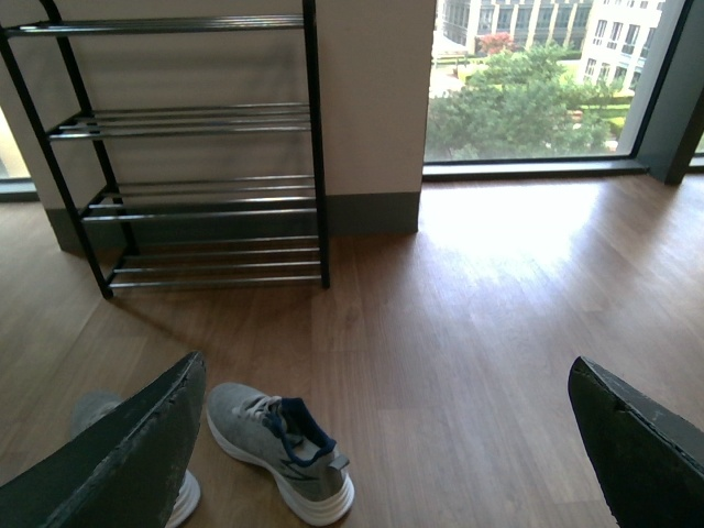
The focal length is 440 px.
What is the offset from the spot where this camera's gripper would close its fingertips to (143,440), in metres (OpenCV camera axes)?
(-0.043, 0.006, -0.028)

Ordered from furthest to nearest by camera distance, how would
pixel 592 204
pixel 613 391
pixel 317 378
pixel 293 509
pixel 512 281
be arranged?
1. pixel 592 204
2. pixel 512 281
3. pixel 317 378
4. pixel 293 509
5. pixel 613 391

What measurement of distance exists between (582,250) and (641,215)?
0.336 metres

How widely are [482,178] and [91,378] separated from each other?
4.232 feet

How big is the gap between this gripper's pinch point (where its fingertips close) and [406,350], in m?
0.741

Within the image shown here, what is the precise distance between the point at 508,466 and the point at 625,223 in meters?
0.939

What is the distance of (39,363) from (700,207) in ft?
5.825

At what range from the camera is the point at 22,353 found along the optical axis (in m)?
0.815

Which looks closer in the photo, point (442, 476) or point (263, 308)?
point (442, 476)

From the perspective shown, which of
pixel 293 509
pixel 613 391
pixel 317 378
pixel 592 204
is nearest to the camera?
pixel 613 391

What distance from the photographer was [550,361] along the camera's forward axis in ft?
2.611

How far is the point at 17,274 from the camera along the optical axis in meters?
1.048

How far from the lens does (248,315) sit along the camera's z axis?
0.911 m

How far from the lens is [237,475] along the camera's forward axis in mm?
620

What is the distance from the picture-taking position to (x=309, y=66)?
2.339ft

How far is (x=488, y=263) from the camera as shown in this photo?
42.55 inches

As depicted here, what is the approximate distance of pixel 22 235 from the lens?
122.3cm

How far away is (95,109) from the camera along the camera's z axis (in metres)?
0.922

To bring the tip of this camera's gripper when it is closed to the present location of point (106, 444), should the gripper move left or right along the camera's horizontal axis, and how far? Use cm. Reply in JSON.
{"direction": "left", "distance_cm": 4.6}

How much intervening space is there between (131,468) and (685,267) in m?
1.302

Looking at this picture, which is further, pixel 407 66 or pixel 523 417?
pixel 407 66

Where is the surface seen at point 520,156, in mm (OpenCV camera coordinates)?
(613, -409, 1587)

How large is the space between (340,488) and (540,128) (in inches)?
56.33

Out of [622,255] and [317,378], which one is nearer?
[317,378]

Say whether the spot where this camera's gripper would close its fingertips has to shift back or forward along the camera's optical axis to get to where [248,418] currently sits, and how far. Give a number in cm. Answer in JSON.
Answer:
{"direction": "forward", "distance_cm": 46.5}

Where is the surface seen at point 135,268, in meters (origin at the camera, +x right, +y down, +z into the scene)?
(-0.526, -0.001, 1.059)

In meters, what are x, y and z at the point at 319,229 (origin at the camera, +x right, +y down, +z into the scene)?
(-0.069, -0.084, 0.928)
